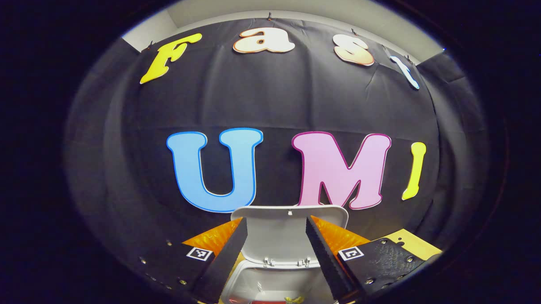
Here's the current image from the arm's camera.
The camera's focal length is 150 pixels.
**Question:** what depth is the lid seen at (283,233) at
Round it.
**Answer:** about 0.20m

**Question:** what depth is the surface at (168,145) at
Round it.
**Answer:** about 0.42m

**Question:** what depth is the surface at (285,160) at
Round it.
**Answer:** about 0.42m

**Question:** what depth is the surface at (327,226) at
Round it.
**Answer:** about 0.11m

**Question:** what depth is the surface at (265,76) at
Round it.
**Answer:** about 0.42m

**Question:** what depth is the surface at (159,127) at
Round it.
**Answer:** about 0.42m

